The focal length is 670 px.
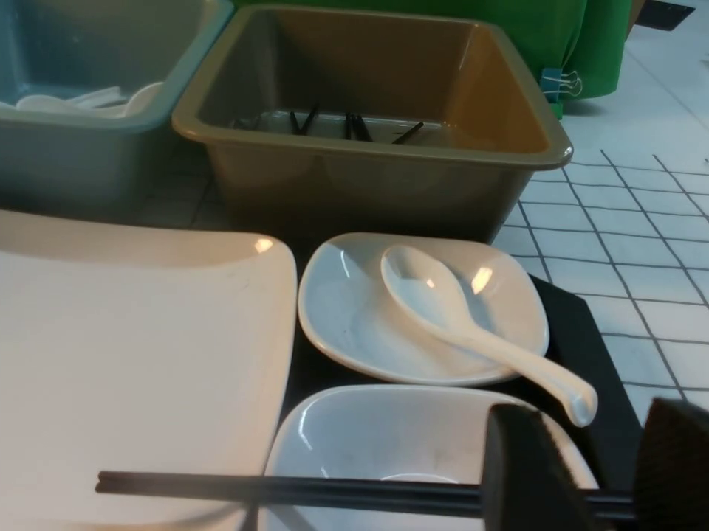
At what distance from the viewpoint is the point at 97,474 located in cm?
27.8

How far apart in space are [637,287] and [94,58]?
51.0 cm

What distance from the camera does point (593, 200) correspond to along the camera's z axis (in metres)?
0.548

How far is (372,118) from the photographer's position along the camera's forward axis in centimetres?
65.0

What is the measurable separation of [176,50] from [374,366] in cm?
43.4

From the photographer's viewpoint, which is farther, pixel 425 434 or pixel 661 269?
pixel 661 269

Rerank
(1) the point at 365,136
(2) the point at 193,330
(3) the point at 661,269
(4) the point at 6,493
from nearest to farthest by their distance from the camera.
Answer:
1. (4) the point at 6,493
2. (2) the point at 193,330
3. (3) the point at 661,269
4. (1) the point at 365,136

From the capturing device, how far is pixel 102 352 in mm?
339

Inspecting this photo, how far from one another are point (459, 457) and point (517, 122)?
258mm

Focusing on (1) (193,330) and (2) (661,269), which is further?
(2) (661,269)

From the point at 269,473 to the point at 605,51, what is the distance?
585 mm

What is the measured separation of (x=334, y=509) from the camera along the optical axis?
26.2cm

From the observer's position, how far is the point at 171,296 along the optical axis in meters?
0.377

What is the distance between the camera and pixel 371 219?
16.39 inches

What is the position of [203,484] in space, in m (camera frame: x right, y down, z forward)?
(-0.058, 0.084, 0.256)

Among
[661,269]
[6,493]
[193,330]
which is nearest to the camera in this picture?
[6,493]

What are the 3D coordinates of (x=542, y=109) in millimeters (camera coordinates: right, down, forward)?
(120, -100, 434)

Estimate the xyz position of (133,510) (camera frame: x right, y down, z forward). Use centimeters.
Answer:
(-8.7, 9.7, 26.3)

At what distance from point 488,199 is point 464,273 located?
49mm

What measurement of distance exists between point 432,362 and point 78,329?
0.186 meters

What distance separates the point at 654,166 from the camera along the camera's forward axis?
0.610m

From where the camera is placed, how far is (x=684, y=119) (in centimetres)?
71.6
